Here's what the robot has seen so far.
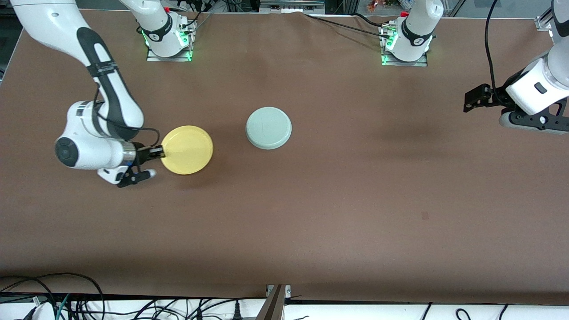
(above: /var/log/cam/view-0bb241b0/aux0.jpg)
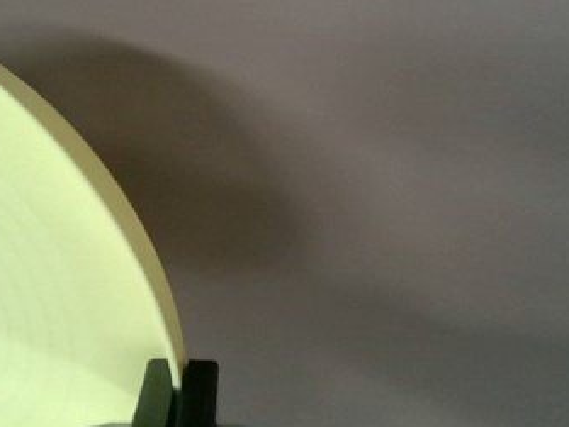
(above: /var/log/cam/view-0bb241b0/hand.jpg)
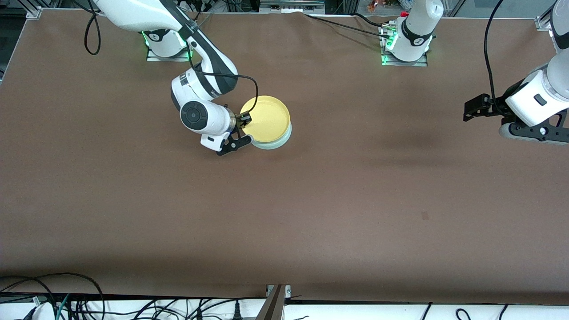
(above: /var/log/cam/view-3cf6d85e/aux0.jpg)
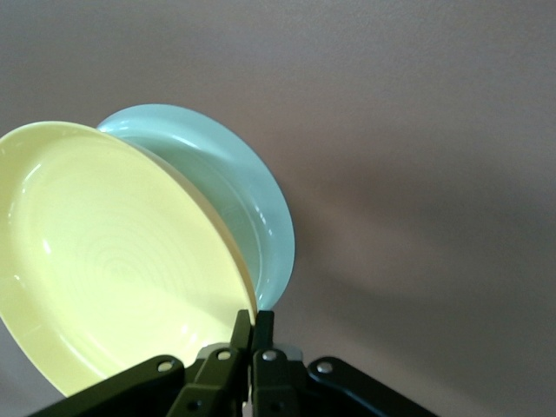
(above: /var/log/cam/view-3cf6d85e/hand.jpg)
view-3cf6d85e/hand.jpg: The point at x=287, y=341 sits 25.5cm from the camera.
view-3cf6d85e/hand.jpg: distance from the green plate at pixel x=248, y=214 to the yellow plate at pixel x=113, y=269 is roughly 8.3cm
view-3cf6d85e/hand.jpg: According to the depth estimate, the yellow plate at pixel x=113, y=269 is 18.8cm from the camera.
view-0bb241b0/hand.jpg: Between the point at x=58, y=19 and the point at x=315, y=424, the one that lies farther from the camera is the point at x=315, y=424.
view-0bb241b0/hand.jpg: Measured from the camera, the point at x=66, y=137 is 13.6cm away.
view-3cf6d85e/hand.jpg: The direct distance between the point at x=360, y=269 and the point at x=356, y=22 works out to 14.1cm.
